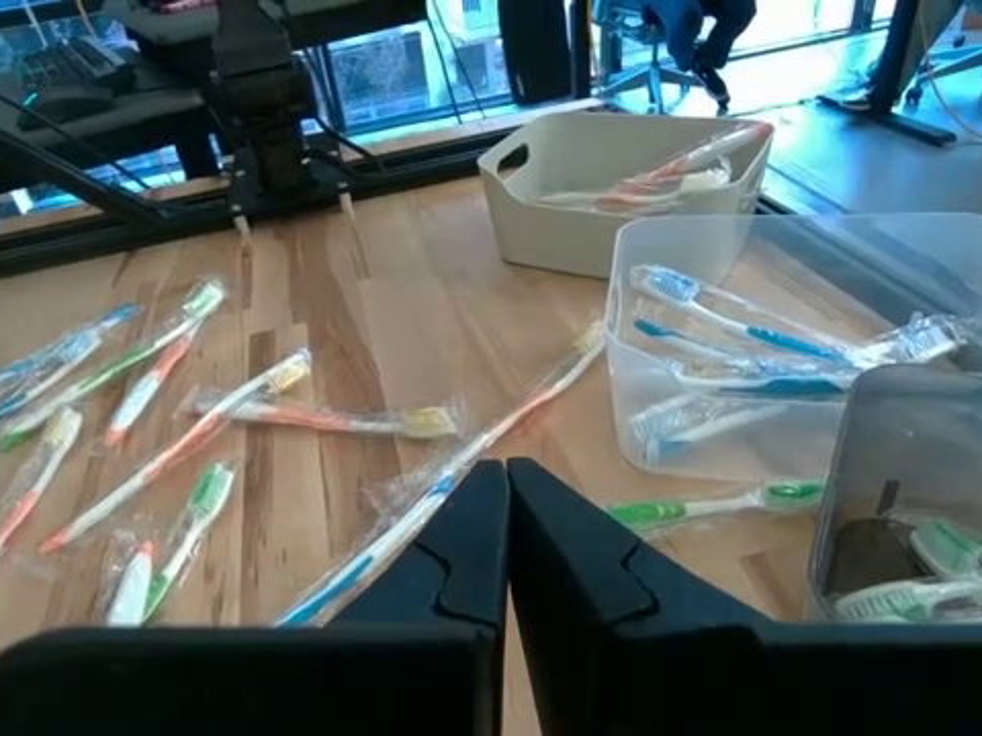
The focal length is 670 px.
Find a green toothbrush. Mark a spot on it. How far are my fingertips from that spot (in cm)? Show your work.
Where the fingertips would meet: pixel (515, 481), depth ≈ 10.9 cm
Green toothbrush: pixel (207, 499), depth ≈ 35.2 cm
Forward = object depth - fingertip depth = 35.2 - 10.9 = 24.3 cm
Right of the fingertips ≈ -13.9 cm
Down from the fingertips ≈ 5.1 cm
Total distance = sqrt(forward^2 + right^2 + down^2) = sqrt(24.3^2 + (-13.9)^2 + 5.1^2) = 28.5 cm
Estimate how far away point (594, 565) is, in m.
0.07
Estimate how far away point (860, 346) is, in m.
0.39
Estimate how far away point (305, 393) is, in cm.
43.4
